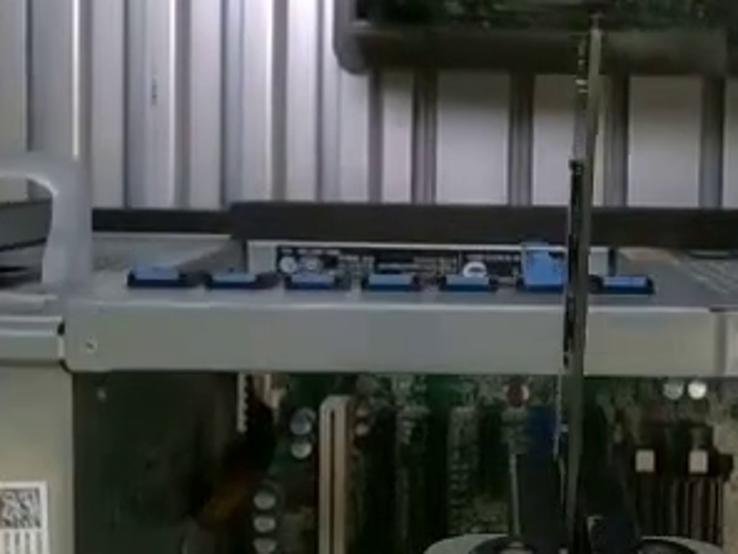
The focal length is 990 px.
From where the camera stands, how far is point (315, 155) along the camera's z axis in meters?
0.407

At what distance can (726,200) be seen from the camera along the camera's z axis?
0.390 m

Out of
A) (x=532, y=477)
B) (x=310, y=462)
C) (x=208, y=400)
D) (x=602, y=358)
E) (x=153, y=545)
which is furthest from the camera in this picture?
(x=310, y=462)

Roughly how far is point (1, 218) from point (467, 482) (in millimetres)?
202

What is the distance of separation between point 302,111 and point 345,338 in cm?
18.6

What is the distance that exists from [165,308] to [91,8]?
0.213m

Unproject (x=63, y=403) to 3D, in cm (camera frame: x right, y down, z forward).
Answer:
(-7.4, 3.1, 25.4)

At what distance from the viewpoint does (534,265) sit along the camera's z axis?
0.886 ft

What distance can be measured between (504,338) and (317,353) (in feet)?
0.148

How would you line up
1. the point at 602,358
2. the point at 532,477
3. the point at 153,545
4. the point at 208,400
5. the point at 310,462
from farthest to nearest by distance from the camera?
1. the point at 310,462
2. the point at 208,400
3. the point at 153,545
4. the point at 602,358
5. the point at 532,477

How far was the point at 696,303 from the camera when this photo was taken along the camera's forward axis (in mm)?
239

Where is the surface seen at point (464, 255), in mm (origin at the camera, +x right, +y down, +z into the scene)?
(39, -9, 389)

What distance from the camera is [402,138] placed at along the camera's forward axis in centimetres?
40.2

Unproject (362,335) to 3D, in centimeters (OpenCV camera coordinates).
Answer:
(-0.1, 1.4, 24.0)

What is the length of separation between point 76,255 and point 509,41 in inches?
7.63

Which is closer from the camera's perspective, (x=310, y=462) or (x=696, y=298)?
(x=696, y=298)

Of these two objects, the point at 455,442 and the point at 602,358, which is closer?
the point at 602,358

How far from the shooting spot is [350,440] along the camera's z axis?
1.289 feet

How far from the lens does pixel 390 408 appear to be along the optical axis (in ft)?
1.302

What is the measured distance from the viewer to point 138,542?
0.306 m

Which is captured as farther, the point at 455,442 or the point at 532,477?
the point at 455,442

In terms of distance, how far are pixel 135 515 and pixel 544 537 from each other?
0.206 metres

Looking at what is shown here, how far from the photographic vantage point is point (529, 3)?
1.076 ft
